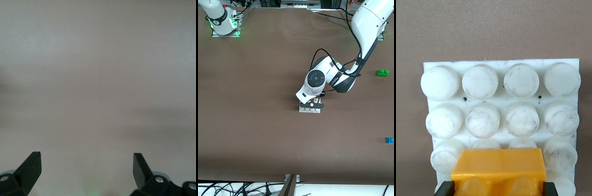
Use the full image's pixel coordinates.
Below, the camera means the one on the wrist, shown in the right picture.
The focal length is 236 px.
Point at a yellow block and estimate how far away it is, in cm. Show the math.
Location: (498, 189)
Edge pixels: (455, 189), (542, 187)
Apparent span = √((542 − 455)² + (189 − 187)²) = 87 px
Physical span ≈ 5.4 cm
Distance from the camera = focal length × physical span / apparent span = 236 × 5.4 / 87 = 14.6 cm
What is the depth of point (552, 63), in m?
0.19
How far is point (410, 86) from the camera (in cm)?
20.4
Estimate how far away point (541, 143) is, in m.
0.20
